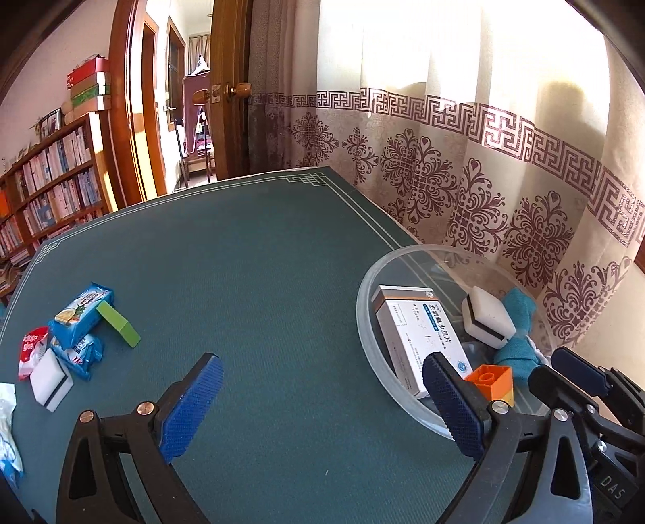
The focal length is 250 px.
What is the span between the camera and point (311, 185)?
0.46 meters

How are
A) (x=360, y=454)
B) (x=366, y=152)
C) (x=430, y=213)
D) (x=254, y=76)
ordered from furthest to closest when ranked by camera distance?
1. (x=254, y=76)
2. (x=366, y=152)
3. (x=430, y=213)
4. (x=360, y=454)

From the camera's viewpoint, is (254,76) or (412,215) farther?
(254,76)

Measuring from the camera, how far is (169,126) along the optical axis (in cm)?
204.3

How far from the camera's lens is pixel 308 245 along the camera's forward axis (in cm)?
31.6

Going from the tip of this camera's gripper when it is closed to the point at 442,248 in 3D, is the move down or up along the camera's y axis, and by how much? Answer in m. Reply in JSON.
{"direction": "up", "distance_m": 0.077}

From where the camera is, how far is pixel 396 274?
25.0 cm

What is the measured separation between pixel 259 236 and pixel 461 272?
0.891ft

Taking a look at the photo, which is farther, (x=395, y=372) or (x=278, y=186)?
(x=278, y=186)

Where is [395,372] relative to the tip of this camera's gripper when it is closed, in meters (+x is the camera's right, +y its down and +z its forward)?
(0.056, 0.035, 0.049)

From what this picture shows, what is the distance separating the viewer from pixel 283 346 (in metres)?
0.21

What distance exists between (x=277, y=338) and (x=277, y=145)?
0.92 metres

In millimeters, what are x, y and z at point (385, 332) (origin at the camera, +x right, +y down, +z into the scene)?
(51, 41, 198)

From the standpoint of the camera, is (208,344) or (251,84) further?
(251,84)

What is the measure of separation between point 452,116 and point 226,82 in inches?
24.84

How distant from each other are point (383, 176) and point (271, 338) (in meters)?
0.42

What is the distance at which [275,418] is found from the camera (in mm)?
161

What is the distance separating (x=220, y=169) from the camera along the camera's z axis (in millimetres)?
648

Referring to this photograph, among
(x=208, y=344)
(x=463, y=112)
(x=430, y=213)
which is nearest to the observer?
(x=208, y=344)

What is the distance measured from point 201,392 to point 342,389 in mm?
122

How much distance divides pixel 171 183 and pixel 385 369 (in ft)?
10.20

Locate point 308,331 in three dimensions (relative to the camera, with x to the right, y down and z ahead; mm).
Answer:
(-14, 43, 221)

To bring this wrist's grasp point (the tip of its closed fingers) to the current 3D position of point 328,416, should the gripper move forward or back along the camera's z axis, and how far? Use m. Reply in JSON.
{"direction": "forward", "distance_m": 0.035}

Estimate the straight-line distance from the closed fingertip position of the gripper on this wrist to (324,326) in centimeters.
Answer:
9.6

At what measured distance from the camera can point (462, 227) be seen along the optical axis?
270mm

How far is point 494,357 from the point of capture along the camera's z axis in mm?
193

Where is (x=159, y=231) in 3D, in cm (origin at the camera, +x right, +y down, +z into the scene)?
(-26.4, -8.3, 32.9)
